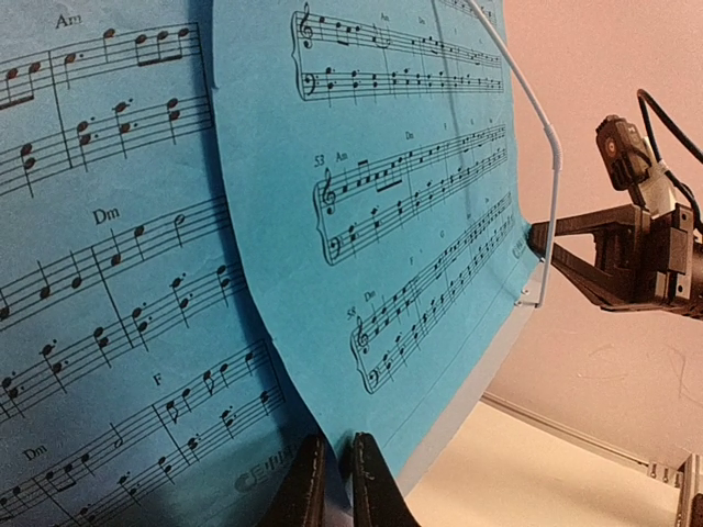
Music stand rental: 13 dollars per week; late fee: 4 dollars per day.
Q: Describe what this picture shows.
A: Bluish pages of printed sheet music fill most of the view, with one page curling up, black gripper tips at the bottom edge, and another black mechanical gripper holding a thin white rod on the right.
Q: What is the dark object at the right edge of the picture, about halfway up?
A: A black mechanical gripper
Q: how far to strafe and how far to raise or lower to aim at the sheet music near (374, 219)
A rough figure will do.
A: For a straight-on approach to the sheet music near (374, 219), shift the end effector 0 inches to the right and 2 inches up.
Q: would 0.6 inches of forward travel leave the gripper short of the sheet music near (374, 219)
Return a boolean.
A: True
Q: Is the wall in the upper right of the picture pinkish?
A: Yes, the wall there looks pinkish.
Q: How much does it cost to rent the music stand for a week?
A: Renting the music stand costs 13 dollars per week.
